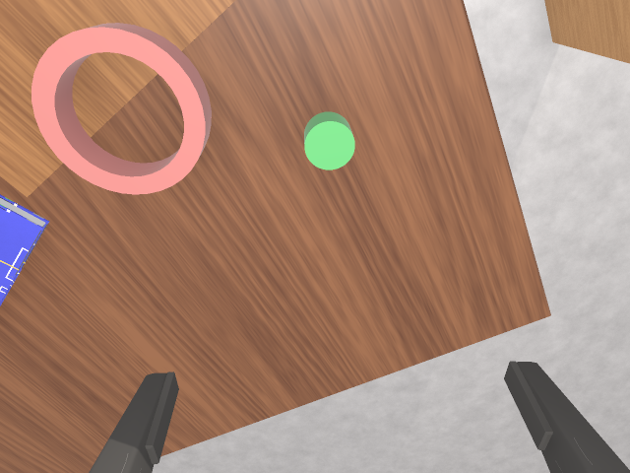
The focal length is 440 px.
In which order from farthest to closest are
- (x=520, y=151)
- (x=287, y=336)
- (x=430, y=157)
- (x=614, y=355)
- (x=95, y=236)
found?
(x=614, y=355) > (x=520, y=151) > (x=287, y=336) > (x=95, y=236) > (x=430, y=157)

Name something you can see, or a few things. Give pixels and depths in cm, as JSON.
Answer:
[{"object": "cylinder", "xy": [329, 141], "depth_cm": 28.4}]

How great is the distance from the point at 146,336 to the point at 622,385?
167.3cm

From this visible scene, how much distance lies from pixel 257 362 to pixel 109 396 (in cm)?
15.3

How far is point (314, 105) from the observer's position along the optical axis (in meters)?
0.294

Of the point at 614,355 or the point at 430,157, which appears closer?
the point at 430,157

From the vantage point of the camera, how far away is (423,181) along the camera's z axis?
325mm

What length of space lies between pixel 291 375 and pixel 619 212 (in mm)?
1098

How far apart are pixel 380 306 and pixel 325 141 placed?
16.7cm

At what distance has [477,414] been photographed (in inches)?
60.68

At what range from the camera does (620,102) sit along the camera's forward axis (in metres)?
0.992

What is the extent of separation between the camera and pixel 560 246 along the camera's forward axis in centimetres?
118.9

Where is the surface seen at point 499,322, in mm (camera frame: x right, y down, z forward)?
(168, 78, 400)

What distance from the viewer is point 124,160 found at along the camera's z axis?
0.307 metres

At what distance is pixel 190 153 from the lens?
0.282m

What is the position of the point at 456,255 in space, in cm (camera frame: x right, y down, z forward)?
(11.6, 1.6, 36.1)

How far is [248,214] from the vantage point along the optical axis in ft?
1.095

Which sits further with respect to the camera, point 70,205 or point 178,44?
point 70,205
